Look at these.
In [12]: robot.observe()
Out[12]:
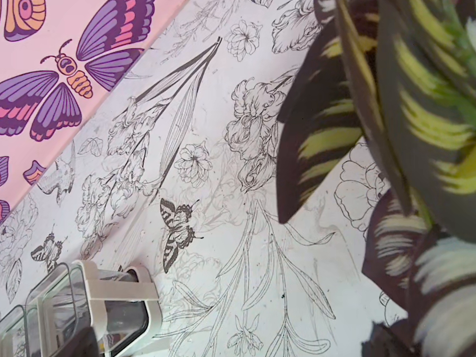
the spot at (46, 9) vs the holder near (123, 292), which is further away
The more distant is the spot at (46, 9).
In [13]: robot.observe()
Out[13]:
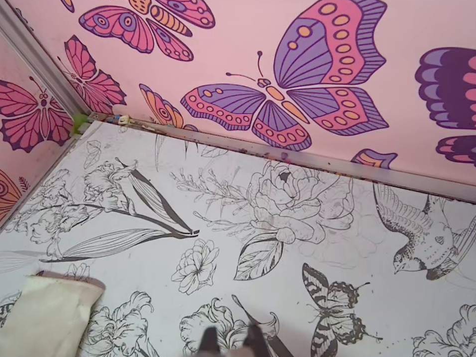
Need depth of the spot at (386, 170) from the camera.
About 0.44 m.
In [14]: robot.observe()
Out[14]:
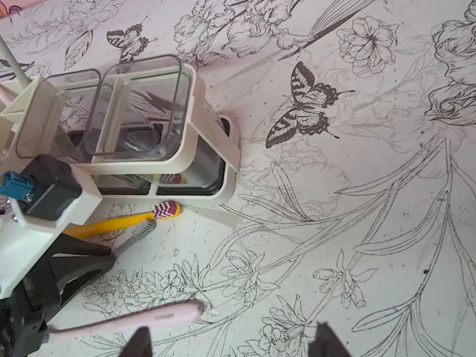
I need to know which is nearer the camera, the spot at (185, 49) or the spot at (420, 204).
Going with the spot at (420, 204).
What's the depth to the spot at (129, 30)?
Roughly 0.45 m from the viewpoint.
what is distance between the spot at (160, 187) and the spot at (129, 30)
Straight line: 0.25 m.
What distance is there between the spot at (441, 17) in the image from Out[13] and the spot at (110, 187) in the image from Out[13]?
It's about 0.47 m.
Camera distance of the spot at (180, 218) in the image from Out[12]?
Roughly 0.44 m.
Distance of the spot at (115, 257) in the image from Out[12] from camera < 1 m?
yes
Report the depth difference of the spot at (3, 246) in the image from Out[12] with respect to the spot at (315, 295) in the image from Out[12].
The gap is 0.30 m.
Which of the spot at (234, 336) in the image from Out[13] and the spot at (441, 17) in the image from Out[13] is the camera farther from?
The spot at (234, 336) in the image from Out[13] is the more distant one.
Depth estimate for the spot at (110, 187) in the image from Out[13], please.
Its depth is about 0.53 m.
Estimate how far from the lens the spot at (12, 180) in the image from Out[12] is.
About 0.65 m from the camera.
